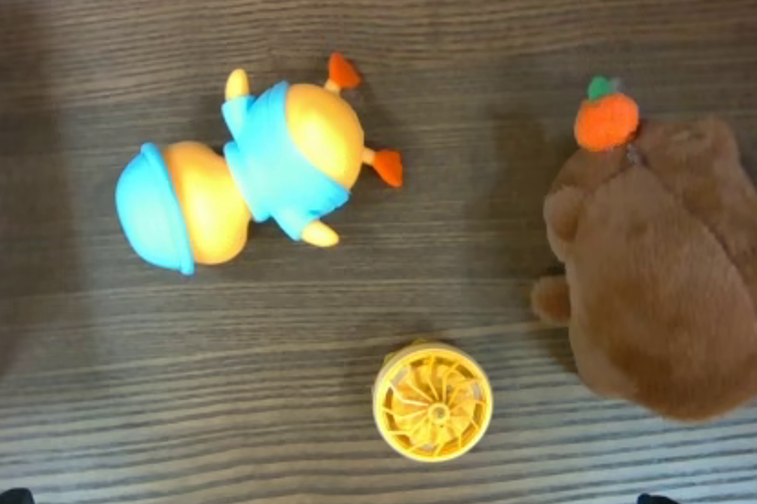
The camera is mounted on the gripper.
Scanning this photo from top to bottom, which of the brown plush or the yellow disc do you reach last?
the yellow disc
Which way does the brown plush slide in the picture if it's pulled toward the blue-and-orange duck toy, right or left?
left
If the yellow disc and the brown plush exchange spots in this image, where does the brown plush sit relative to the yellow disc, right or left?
left
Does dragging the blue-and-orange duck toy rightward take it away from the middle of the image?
no
